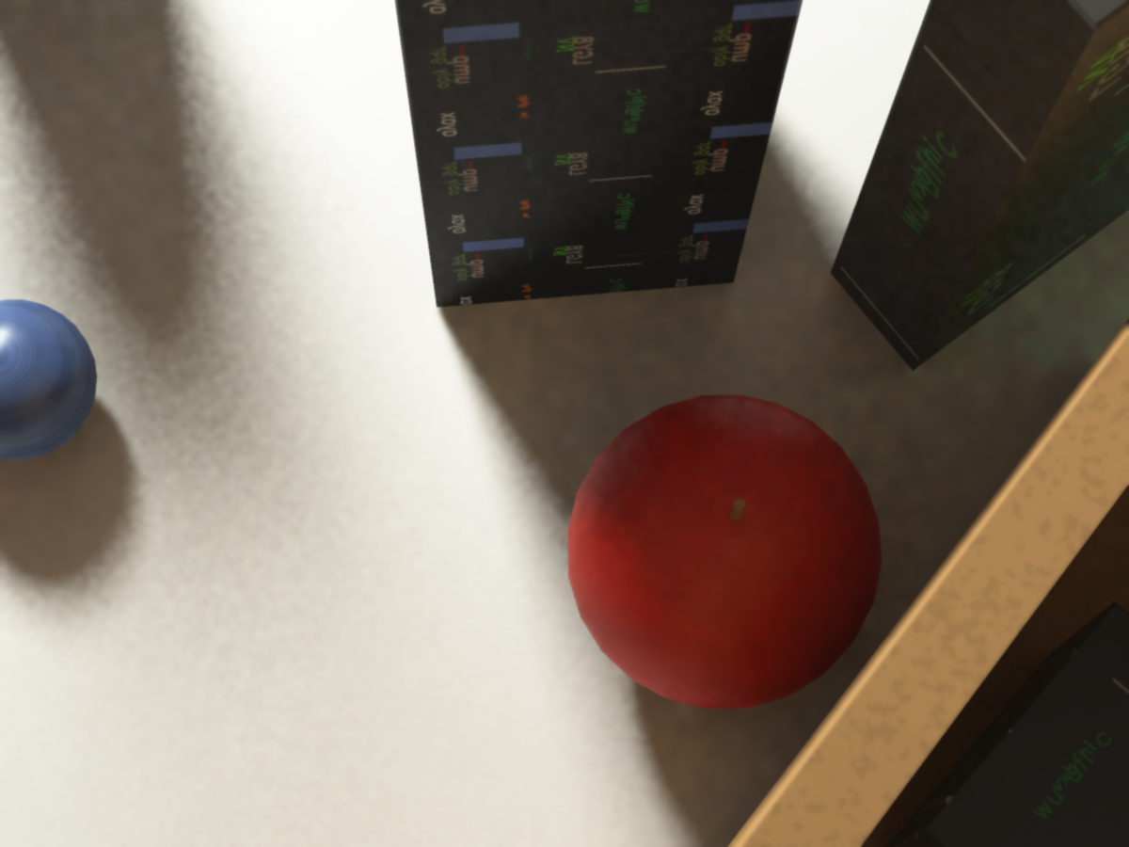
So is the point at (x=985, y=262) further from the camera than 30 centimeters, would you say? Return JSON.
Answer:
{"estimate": true}
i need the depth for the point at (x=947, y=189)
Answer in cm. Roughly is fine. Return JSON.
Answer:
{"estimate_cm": 47}
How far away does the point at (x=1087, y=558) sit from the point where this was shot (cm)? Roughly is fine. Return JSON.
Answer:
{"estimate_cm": 54}
